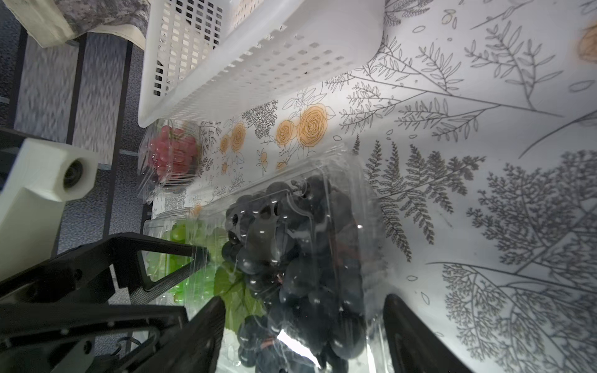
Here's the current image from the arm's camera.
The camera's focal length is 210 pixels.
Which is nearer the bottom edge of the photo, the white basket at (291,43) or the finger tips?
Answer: The finger tips
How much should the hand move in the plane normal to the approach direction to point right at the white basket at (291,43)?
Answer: Left 7 mm; up 105 mm
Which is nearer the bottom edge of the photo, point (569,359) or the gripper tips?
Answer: Point (569,359)
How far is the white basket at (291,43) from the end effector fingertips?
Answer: Roughly 137 mm
